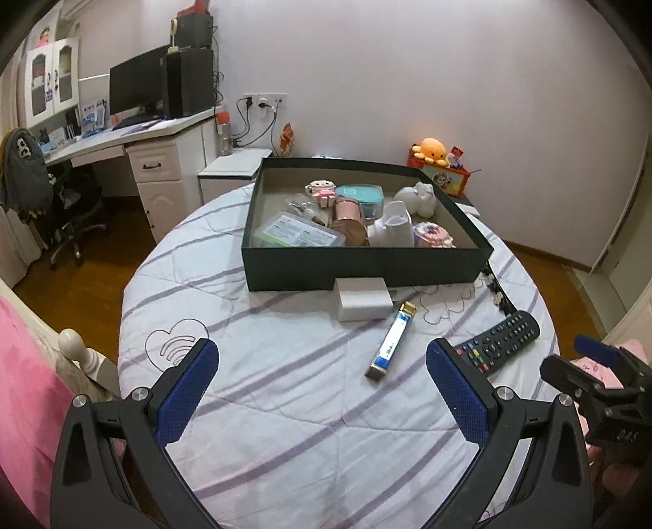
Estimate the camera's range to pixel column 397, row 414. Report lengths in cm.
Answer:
16.5
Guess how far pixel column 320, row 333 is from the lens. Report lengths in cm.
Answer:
21.8
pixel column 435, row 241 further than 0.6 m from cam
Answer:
No.
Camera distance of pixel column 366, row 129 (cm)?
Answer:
124.9
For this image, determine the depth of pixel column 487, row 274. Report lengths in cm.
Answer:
29.2
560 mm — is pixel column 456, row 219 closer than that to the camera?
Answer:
Yes.
